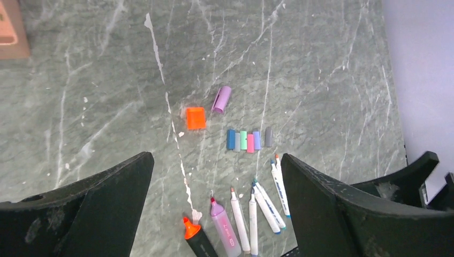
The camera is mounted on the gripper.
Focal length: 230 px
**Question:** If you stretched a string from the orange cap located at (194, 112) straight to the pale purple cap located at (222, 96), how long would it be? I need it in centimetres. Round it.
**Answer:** 5 centimetres

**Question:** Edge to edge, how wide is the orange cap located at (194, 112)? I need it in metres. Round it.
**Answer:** 0.03 metres

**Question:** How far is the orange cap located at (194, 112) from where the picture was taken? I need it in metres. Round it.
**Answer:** 0.34 metres

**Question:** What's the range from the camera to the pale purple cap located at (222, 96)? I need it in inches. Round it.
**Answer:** 14 inches

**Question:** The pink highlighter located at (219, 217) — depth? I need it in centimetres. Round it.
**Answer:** 35 centimetres

